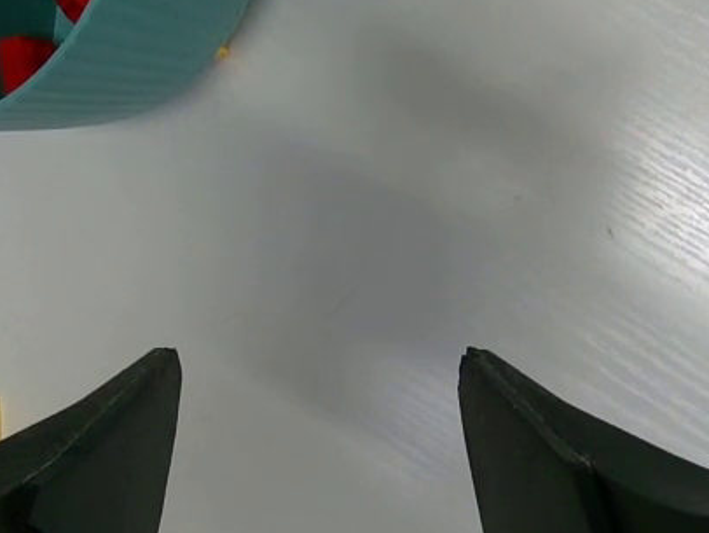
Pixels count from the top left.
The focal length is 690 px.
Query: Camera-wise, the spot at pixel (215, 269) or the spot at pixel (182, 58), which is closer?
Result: The spot at pixel (182, 58)
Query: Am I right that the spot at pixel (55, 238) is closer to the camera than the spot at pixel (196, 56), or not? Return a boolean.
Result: False
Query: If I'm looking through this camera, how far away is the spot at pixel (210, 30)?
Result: 21.0 cm
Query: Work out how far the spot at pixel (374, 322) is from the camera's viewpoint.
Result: 24.9 cm
